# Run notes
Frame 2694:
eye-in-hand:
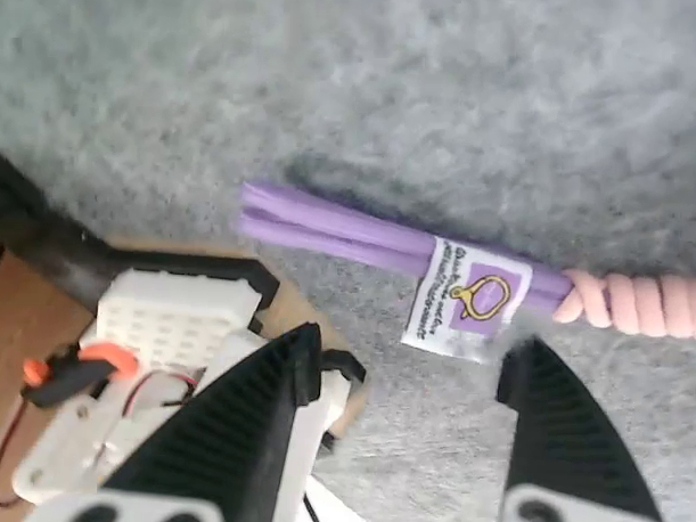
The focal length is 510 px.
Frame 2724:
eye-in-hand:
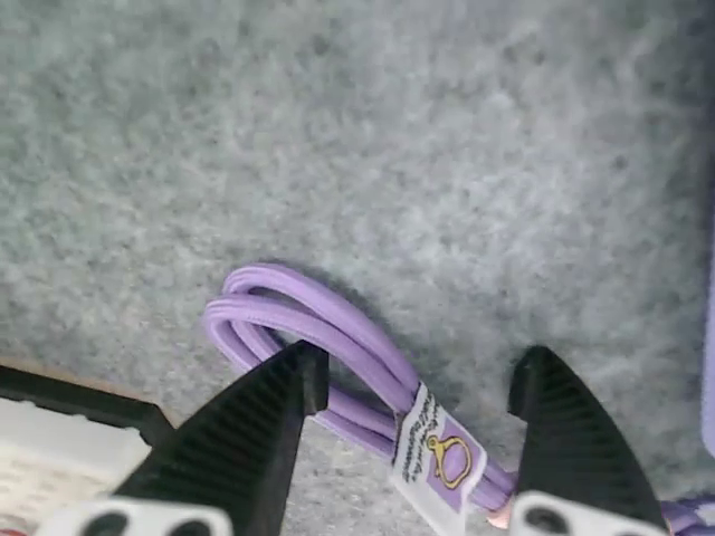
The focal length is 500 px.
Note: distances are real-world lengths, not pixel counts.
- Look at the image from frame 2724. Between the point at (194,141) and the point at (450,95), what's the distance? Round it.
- about 2 inches
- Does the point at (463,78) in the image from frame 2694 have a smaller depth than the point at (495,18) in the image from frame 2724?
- no
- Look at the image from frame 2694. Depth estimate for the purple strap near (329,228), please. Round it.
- about 6 inches
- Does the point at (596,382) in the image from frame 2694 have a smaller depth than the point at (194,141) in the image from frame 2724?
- no
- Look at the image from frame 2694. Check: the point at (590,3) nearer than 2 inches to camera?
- no
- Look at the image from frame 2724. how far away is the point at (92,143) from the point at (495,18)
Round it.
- about 3 inches
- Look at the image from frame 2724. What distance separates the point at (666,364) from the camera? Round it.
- about 5 inches
